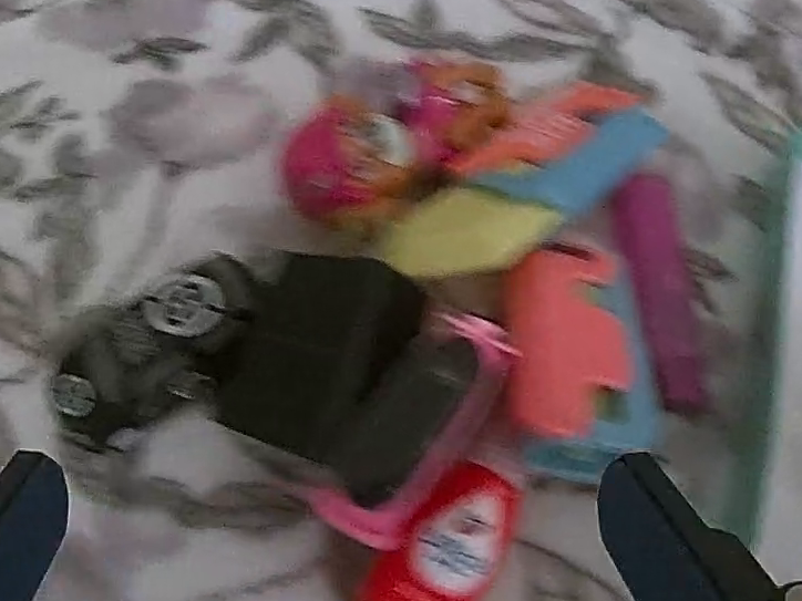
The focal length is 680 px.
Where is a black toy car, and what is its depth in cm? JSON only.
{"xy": [150, 356], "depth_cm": 17.8}
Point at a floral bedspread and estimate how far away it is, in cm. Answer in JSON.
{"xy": [1, 61], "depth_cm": 26.0}
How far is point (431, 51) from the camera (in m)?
0.253
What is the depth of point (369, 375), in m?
0.158
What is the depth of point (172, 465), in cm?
19.1
